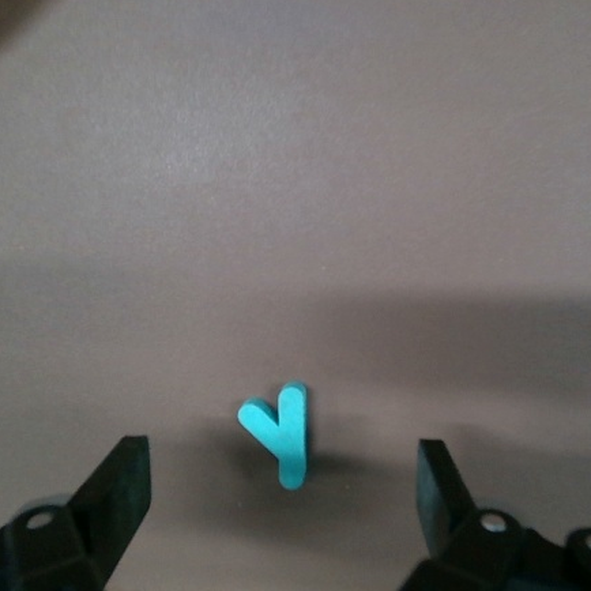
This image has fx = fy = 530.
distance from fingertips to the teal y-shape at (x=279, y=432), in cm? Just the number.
1.2
